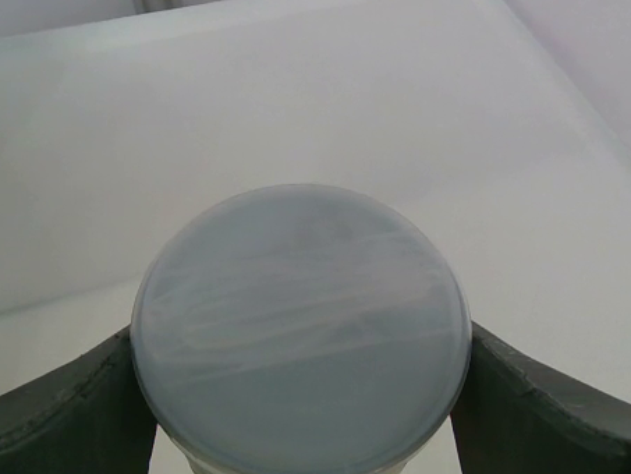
What depth would a depth sensor at the camera report for the spot at pixel <273, 404>?
=> approx. 10.8 centimeters
How much more distant than the spot at pixel <368, 406> is the spot at pixel <520, 133>?
=> approx. 15.8 centimeters
Quick one: depth of the spot at pixel <311, 289>?
=> approx. 12.1 centimeters
Could you work out the distance between the spot at pixel <311, 289> and the spot at pixel <46, 96>?
=> approx. 22.1 centimeters
Which is closer: the spot at pixel <556, 318>, the spot at pixel <545, 427>?
=> the spot at pixel <545, 427>
What is the depth value of the spot at pixel <46, 96>?
=> approx. 27.5 centimeters
In the actual world, the spot at pixel <556, 318> is how far from the spot at pixel <368, 406>?
=> approx. 13.2 centimeters
What distance separates the spot at pixel <520, 133> from the spot at pixel <273, 404>?
=> approx. 20.9 centimeters
